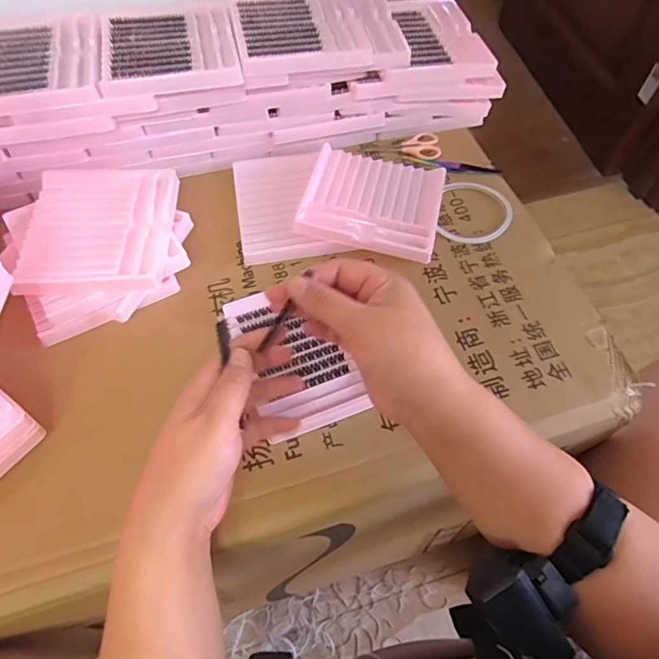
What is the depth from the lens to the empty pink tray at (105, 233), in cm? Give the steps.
Edge pixels: (23, 239), (170, 238)
True span parallel to the image plane ≈ 14.0 cm
Span in pixels = √((170 - 23)² + (239 - 238)²) = 147 px
Focal length ≈ 500 px
Distance from the camera = focal length · true span / span in pixels = 500 · 14.0 / 147 = 47.6 cm
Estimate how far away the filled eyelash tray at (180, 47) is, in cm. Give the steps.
Edge pixels: (100, 56), (236, 48)
True span parallel to the image plane ≈ 14.0 cm
Span in pixels = √((236 - 100)² + (56 - 48)²) = 136 px
Distance from the camera = focal length · true span / span in pixels = 500 · 14.0 / 136 = 51.5 cm
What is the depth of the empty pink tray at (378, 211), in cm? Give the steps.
Edge pixels: (305, 191), (438, 219)
True span parallel to the image plane ≈ 14.6 cm
Span in pixels = √((438 - 305)² + (219 - 191)²) = 136 px
Distance from the camera = focal length · true span / span in pixels = 500 · 14.6 / 136 = 53.7 cm
